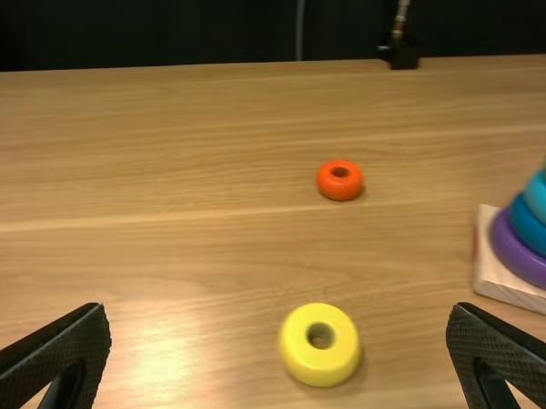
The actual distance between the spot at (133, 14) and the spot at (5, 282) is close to 45 centimetres.
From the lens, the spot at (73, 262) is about 27 centimetres away.
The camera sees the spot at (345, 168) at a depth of 33 centimetres.
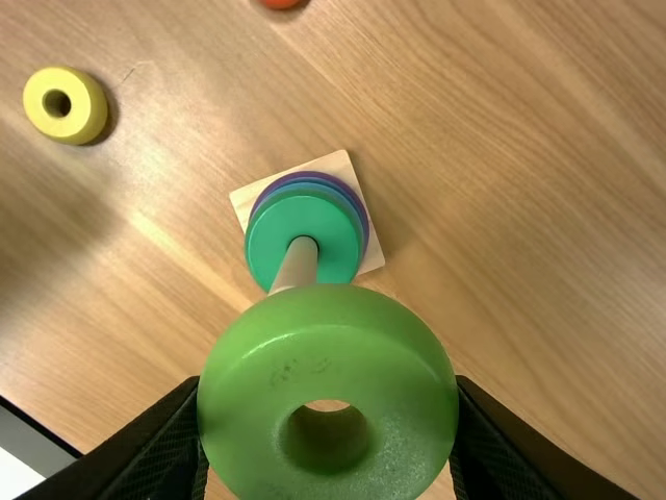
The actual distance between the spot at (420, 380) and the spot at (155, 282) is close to 26 centimetres.
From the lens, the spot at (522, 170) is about 29 centimetres away.
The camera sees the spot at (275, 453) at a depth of 8 centimetres.
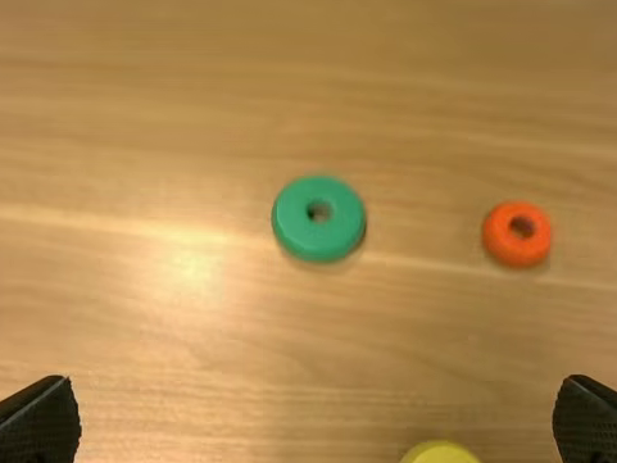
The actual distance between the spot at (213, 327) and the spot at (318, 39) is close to 25 centimetres.
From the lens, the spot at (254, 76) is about 39 centimetres away.
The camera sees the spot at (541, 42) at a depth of 42 centimetres.
